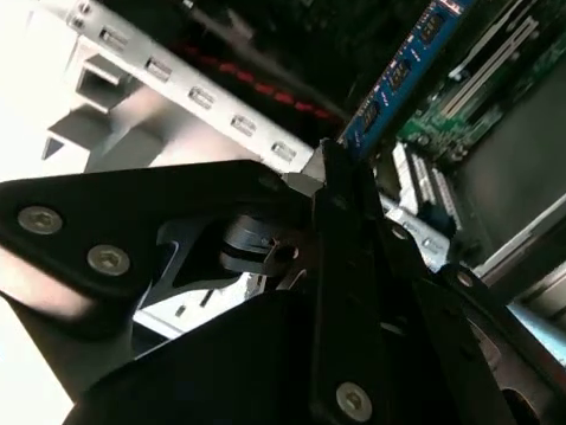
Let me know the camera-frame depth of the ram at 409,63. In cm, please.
approximately 14.5 cm
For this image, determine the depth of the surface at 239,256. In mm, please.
approximately 115 mm
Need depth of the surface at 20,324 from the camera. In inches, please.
approximately 2.9 in
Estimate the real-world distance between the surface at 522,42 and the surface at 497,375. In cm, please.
approximately 28.7 cm
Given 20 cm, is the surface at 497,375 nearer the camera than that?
yes
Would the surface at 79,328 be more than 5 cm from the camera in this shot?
yes
